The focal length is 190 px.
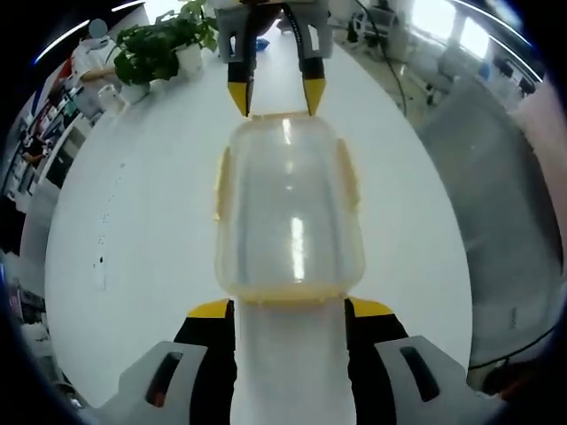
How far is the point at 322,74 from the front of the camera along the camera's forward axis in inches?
5.50

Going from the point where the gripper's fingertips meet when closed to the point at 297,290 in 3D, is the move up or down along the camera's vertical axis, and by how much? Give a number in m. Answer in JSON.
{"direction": "down", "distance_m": 0.029}

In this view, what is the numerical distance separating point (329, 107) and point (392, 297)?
12.36 inches

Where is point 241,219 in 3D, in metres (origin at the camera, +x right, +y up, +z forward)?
(-0.056, -0.008, 0.215)

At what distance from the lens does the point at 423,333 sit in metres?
0.15

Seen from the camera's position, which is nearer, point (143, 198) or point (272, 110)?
point (143, 198)

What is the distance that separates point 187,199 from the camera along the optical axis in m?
0.23

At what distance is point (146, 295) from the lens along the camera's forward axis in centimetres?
17.7

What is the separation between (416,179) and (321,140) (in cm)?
15.7

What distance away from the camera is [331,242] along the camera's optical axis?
0.658ft

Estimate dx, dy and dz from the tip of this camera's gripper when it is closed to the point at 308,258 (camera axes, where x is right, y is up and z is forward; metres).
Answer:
(0.023, 0.002, 0.070)

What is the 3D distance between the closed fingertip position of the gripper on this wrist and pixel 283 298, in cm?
6.5

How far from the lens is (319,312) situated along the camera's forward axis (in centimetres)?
17.1

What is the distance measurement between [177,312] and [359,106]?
0.43m

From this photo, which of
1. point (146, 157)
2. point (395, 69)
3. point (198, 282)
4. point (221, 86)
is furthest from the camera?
point (395, 69)

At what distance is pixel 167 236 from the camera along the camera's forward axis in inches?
8.29

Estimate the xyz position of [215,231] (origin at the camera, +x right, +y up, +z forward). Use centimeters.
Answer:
(-8.7, -2.3, 21.1)

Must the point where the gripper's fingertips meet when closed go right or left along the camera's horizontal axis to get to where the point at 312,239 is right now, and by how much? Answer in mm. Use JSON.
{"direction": "right", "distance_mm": 28}

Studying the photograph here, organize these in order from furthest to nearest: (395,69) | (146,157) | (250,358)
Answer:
(395,69), (146,157), (250,358)

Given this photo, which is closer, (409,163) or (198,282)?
(198,282)

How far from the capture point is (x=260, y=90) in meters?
0.33

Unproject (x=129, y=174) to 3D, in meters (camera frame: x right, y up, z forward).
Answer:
(-0.313, 0.074, 0.264)

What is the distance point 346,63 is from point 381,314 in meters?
0.60

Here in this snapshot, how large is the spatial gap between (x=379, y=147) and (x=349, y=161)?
0.215 ft

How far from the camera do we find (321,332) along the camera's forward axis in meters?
0.16

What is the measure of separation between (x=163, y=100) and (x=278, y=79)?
0.34 metres

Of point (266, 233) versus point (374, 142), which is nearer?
point (266, 233)
